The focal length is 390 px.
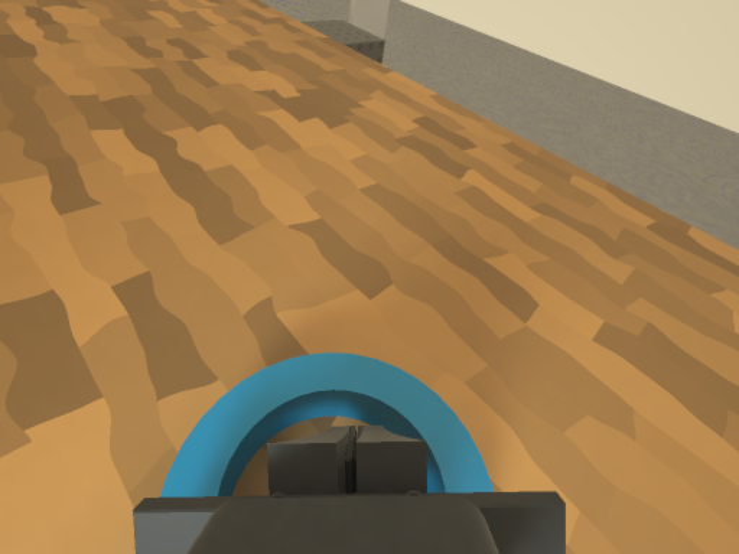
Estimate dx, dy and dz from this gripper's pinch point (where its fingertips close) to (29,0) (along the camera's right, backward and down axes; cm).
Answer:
(-43.6, -35.3, -42.3)

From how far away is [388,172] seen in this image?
32.4 cm

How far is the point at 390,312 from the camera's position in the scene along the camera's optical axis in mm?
218

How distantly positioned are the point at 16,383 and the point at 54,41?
0.441m

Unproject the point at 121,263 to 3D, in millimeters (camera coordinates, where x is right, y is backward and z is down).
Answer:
(-139, -216, -8)

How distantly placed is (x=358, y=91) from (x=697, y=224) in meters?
2.426

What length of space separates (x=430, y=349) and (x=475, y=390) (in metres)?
0.030

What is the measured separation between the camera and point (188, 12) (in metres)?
0.560

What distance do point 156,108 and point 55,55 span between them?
6.24 inches

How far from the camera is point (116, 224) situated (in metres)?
0.236

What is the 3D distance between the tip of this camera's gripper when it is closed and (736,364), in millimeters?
235

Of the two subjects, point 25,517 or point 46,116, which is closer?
point 25,517

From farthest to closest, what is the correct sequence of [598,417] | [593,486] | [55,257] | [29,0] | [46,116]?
[29,0] → [46,116] → [55,257] → [598,417] → [593,486]

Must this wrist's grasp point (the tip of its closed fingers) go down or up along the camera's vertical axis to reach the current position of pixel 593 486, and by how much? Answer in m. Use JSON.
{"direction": "down", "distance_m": 0.025}

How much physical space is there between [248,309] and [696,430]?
0.235m

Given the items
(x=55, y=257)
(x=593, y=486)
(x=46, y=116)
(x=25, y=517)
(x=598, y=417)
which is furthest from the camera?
(x=46, y=116)

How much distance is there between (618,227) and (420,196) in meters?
0.164

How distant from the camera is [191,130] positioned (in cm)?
32.7

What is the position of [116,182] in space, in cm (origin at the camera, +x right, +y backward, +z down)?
(-17.4, -26.5, -6.5)

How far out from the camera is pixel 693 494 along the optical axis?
16.9 cm

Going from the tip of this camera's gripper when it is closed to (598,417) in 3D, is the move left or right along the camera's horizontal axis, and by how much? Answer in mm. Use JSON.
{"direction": "right", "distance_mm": 117}

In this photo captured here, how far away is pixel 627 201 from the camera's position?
0.347 m

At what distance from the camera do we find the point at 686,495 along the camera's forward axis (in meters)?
0.169

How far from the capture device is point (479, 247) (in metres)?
0.270

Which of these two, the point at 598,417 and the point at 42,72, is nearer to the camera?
the point at 598,417

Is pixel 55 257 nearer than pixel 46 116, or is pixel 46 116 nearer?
pixel 55 257

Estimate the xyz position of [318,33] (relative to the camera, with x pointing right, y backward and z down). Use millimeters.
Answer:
(-76, -574, -362)
